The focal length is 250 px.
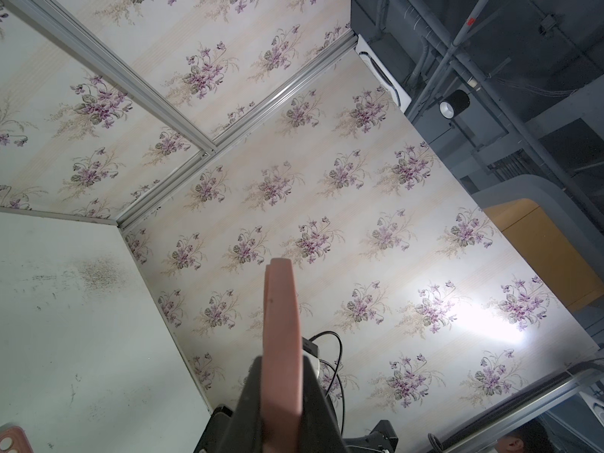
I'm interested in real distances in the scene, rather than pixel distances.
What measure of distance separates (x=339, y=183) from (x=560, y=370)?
726 mm

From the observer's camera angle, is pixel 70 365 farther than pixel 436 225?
No

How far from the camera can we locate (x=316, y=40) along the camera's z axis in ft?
2.467

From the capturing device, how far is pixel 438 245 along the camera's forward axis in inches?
30.46

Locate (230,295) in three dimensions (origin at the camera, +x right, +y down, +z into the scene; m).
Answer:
(-0.234, 0.208, 0.814)

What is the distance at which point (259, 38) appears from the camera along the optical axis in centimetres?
63.1

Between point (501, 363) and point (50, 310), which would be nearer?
point (50, 310)

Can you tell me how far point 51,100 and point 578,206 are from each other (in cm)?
281.3

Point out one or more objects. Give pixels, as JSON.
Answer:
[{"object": "empty pink case", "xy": [3, 441]}]

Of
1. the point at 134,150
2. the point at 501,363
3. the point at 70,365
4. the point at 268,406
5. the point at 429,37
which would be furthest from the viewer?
the point at 429,37

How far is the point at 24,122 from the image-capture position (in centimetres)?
43.6

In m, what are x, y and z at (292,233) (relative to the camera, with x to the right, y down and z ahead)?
(-0.034, 0.022, 0.815)

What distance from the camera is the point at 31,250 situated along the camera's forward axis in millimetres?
496

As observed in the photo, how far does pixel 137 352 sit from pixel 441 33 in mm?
2815

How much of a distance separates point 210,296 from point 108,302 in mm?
285

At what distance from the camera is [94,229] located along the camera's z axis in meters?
0.682

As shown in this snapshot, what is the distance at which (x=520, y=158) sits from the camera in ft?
7.809

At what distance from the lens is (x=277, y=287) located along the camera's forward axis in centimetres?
8.6
